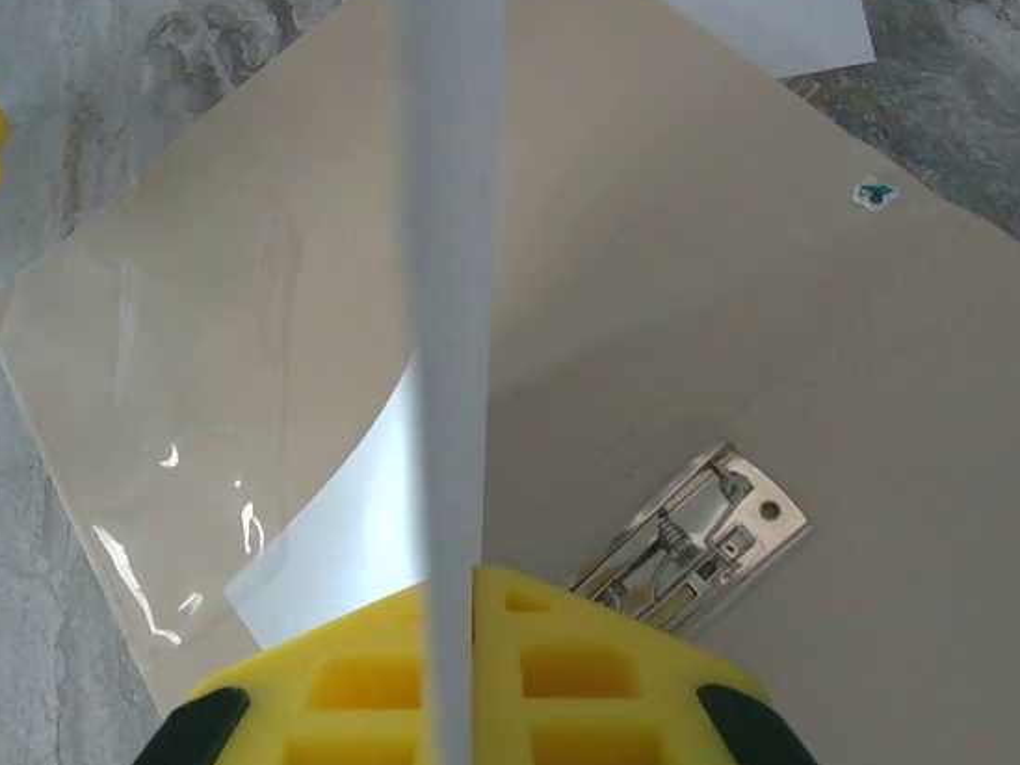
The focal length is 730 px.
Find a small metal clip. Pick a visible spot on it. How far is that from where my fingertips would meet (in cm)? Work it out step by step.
Where the fingertips would meet: at (471, 607), depth ≈ 9.3 cm
Small metal clip: at (723, 522), depth ≈ 21.8 cm
Ahead = object depth - fingertip depth = 21.8 - 9.3 = 12.5 cm
Right of the fingertips ≈ 7.7 cm
Down from the fingertips ≈ 2.2 cm
Total distance = √(ahead² + right² + down²) = √(12.5² + 7.7² + 2.2²) = 14.8 cm
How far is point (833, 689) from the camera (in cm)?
19.6
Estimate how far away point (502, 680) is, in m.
0.064
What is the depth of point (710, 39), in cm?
27.6
